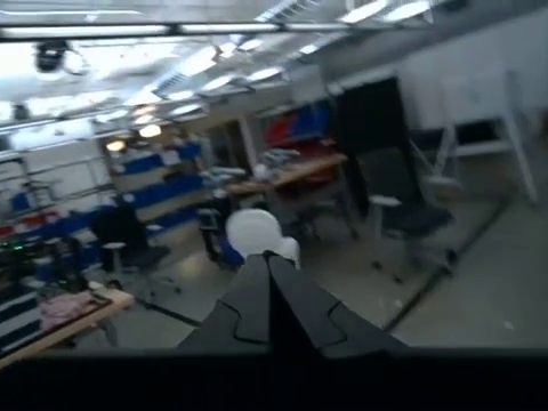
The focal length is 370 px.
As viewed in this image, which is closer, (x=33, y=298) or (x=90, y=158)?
(x=33, y=298)

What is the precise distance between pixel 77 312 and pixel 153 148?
3284 mm

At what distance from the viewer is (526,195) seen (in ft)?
13.506

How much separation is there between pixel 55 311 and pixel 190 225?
9.095 ft

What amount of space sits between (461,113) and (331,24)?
1787 mm

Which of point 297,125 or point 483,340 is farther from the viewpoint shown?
point 297,125

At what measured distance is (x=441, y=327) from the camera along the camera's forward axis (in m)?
2.497

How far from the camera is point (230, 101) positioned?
17.514ft

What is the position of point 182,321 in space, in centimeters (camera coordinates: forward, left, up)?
(326.1, 83.2, -104.6)

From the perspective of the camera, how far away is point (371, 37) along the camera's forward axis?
469.6 centimetres

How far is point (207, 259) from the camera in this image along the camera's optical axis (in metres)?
4.640

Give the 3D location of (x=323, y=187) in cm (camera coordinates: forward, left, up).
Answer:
(442.8, -57.2, 20.7)

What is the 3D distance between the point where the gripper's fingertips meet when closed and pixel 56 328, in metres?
2.245

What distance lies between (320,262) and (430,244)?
1.054 m

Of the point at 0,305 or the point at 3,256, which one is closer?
the point at 0,305

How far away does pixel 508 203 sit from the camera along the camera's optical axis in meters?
4.354

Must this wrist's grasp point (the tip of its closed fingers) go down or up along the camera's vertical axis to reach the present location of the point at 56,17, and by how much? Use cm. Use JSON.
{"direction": "up", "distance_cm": 170.2}

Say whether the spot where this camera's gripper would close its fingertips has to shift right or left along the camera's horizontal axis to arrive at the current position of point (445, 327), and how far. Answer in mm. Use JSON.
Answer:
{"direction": "right", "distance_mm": 1108}

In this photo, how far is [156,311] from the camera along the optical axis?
3572mm

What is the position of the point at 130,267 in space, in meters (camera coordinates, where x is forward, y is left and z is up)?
(3.704, 1.486, -0.645)

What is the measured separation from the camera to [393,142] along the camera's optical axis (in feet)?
10.744

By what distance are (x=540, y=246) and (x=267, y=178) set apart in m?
2.421

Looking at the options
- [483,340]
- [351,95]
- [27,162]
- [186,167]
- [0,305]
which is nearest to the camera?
[0,305]

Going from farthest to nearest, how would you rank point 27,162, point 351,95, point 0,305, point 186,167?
point 186,167
point 27,162
point 351,95
point 0,305

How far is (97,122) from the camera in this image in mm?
4672

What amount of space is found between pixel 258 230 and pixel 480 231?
235.3cm

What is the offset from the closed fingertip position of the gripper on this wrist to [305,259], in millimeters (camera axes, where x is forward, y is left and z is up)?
(3948, -331, -568)
